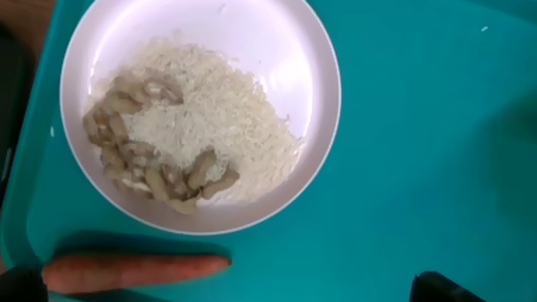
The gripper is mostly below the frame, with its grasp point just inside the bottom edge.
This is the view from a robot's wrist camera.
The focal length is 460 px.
the carrot distance from fingertips ... 234 millimeters
remaining TCP advance to the teal tray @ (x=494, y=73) ... 243 millimeters
the teal tray sideways correction ... right: 193 millimeters
